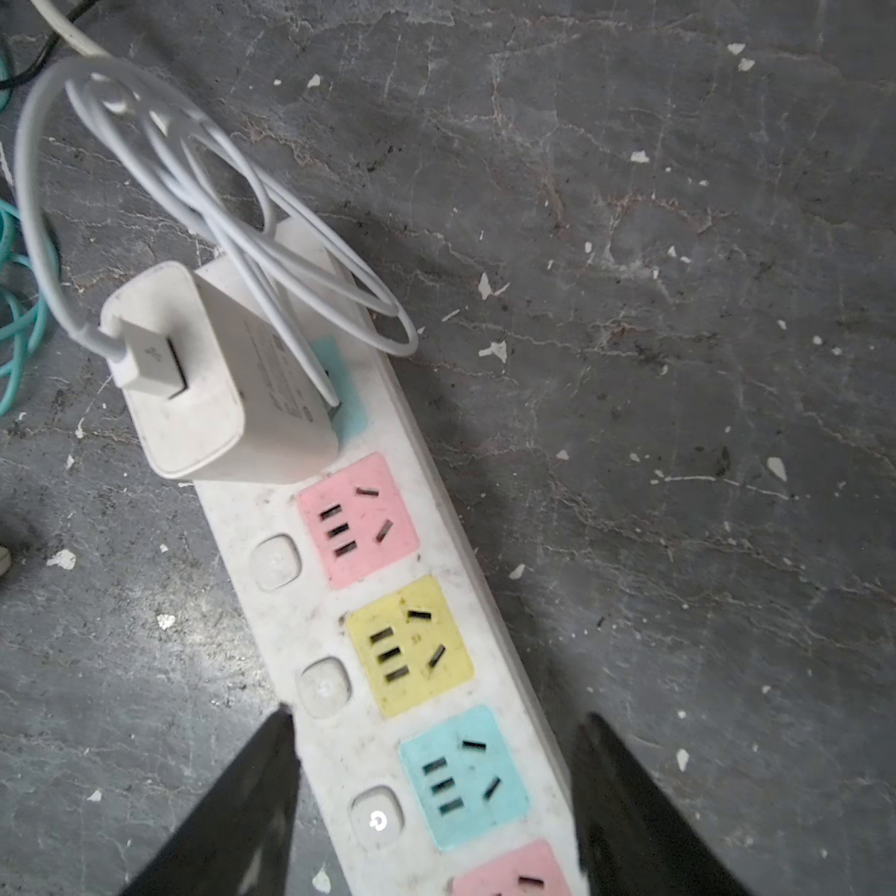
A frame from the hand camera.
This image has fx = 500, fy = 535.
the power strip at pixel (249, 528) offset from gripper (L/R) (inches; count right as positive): -2.6
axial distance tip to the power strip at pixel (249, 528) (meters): 0.079
